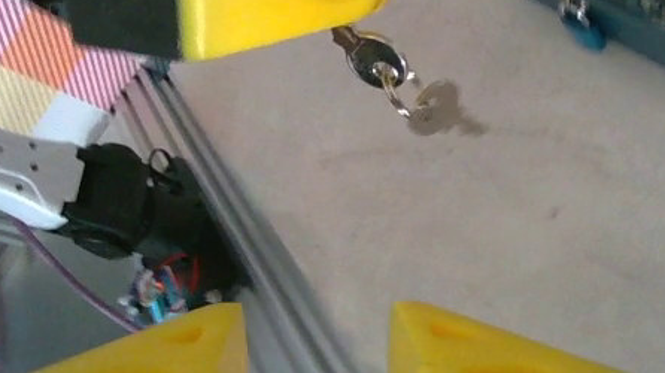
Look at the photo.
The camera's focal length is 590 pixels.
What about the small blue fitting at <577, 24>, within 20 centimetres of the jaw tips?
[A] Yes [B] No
B
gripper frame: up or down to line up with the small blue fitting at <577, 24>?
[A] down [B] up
A
